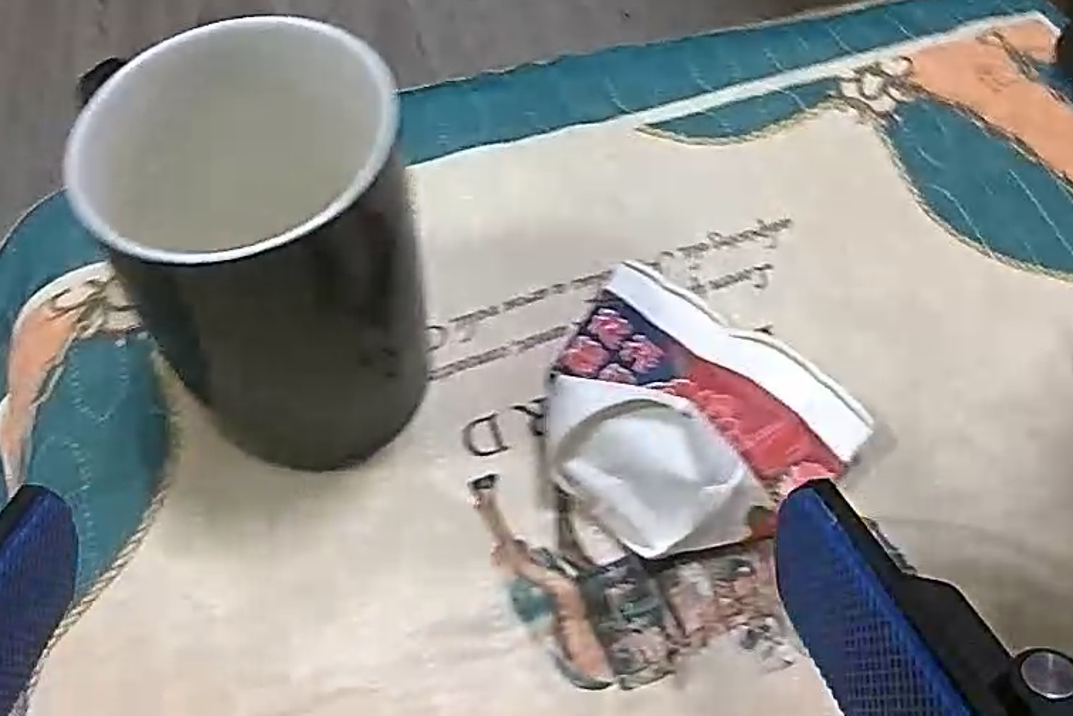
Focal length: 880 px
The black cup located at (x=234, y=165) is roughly three inches across.
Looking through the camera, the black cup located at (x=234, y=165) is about nine inches away.
